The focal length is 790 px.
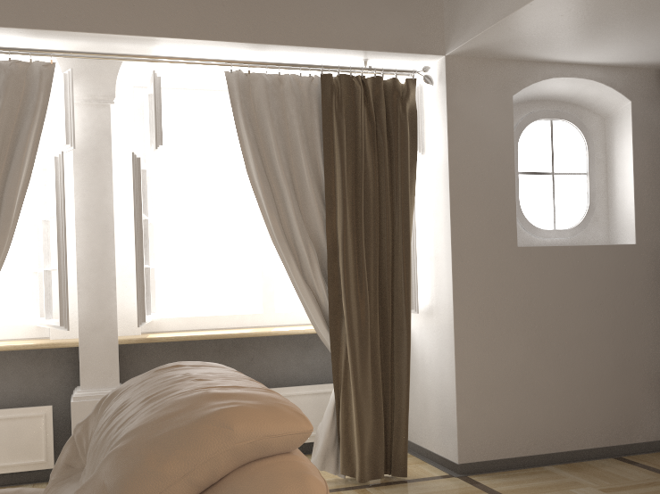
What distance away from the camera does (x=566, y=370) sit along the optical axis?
177 inches

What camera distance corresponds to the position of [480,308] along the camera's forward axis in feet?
14.3

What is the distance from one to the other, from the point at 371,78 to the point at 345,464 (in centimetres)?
208

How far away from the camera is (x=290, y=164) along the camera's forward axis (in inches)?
169

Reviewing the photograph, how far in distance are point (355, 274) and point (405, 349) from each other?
50 centimetres

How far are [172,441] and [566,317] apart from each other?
3.57 meters

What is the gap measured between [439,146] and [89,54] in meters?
1.89

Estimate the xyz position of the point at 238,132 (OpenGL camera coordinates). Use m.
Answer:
(-0.48, 0.60, -4.19)

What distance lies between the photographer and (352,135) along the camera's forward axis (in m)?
4.30

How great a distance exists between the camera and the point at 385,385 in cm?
434

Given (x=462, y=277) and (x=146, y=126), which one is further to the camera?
(x=146, y=126)

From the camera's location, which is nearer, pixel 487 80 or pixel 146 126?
pixel 487 80

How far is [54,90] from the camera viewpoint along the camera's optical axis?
461 centimetres

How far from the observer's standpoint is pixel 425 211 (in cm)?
464

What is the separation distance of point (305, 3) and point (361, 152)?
818 mm

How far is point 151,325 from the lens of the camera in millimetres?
4817

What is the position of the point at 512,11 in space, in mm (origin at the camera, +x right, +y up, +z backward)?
(842, 1090, -3681)

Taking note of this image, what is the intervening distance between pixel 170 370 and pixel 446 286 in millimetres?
2641

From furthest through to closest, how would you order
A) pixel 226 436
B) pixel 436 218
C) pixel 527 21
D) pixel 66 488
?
1. pixel 436 218
2. pixel 527 21
3. pixel 66 488
4. pixel 226 436

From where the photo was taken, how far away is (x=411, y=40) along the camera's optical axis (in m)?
4.31

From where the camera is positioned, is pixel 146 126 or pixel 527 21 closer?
pixel 527 21

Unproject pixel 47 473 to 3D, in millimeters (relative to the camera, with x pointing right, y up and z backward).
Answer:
(-1604, -1287, -4497)

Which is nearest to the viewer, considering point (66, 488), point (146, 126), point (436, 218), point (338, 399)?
point (66, 488)
